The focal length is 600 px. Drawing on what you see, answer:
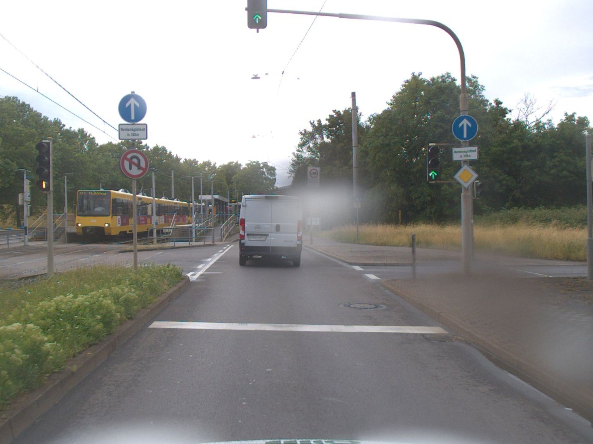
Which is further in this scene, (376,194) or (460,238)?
(376,194)

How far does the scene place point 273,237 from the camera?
18303 mm

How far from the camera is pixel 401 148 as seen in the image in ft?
158

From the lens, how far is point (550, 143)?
4434cm

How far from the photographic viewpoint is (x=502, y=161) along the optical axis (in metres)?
46.2

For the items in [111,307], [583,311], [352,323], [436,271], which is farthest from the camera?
[436,271]

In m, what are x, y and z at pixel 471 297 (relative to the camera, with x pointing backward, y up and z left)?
(-10.98, -1.31, -3.19)

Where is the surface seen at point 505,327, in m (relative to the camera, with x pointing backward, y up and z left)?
(-7.93, -1.32, -2.74)

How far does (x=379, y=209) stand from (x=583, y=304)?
1629 inches

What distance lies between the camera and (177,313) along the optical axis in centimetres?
894

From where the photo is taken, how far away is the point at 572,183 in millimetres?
44132

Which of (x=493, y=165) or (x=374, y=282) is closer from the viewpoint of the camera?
(x=374, y=282)

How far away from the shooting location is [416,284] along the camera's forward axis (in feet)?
41.9

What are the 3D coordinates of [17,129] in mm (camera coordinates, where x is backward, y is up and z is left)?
(-70152, 10436, 33040)

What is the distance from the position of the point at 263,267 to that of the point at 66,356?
12205mm

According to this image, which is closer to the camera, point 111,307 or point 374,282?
point 111,307

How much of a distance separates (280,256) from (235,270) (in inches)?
123

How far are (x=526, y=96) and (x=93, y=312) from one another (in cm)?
4933

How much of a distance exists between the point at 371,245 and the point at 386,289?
1724cm

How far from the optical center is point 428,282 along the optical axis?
42.9ft

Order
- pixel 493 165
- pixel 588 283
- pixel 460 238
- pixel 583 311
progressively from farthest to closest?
1. pixel 493 165
2. pixel 460 238
3. pixel 588 283
4. pixel 583 311

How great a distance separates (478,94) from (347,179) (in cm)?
1411

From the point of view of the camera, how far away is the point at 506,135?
45.5 metres
